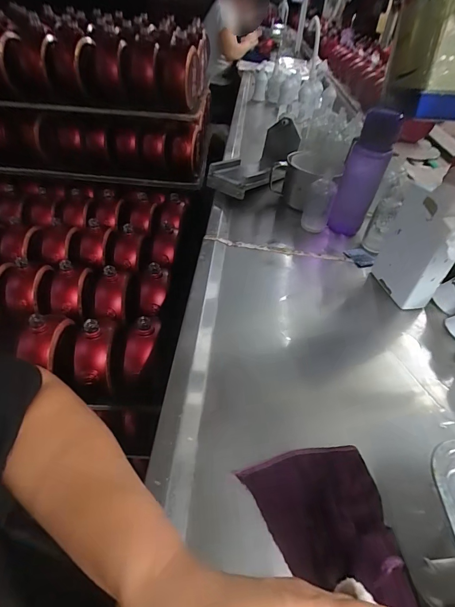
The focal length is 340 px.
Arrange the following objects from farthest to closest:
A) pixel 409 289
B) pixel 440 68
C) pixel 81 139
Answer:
pixel 81 139 > pixel 409 289 > pixel 440 68

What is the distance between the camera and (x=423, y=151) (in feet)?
3.683

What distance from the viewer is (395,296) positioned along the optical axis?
0.569m

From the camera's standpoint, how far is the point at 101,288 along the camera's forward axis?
68.5 cm

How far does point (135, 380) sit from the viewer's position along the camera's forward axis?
62.3 cm

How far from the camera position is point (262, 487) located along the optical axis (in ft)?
1.064

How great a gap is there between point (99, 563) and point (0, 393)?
141 millimetres

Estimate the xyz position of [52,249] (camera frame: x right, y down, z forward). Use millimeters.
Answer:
(-407, -126, 792)

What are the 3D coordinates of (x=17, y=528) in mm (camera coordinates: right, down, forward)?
(-149, 159, 241)

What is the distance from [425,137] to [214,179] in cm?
88.0

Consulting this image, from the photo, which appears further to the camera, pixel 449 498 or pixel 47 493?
pixel 449 498

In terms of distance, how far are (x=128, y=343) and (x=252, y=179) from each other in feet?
1.495

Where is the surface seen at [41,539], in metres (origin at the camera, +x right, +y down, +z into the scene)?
(-0.140, 0.178, 0.257)

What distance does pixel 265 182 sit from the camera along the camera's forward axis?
2.660ft

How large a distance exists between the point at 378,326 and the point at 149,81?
792mm

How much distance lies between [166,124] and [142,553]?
99.3cm

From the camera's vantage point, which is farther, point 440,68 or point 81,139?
point 81,139

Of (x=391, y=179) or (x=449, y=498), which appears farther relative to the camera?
(x=391, y=179)

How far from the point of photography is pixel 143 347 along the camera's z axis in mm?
580

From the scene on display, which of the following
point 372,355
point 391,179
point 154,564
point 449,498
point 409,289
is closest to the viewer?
point 154,564

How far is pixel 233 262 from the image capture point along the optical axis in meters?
0.638

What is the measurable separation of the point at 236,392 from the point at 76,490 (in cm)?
51.4

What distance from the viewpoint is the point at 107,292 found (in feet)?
2.265
